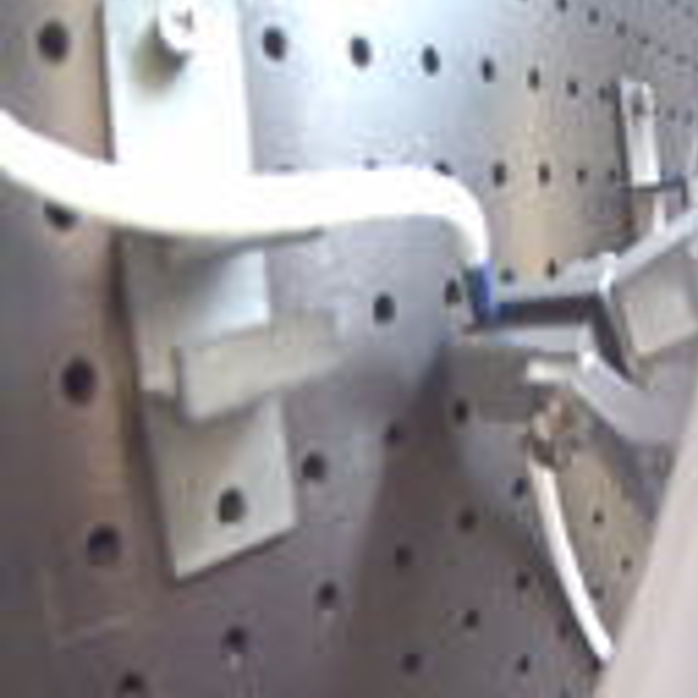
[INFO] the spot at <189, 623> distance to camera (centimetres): 11.2
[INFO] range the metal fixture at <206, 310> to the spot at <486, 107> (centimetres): 10.1
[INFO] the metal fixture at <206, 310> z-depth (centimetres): 11.1
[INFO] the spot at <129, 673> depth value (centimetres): 10.5
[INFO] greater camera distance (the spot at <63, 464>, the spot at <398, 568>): spot at <398, 568>
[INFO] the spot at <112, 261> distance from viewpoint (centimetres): 10.3
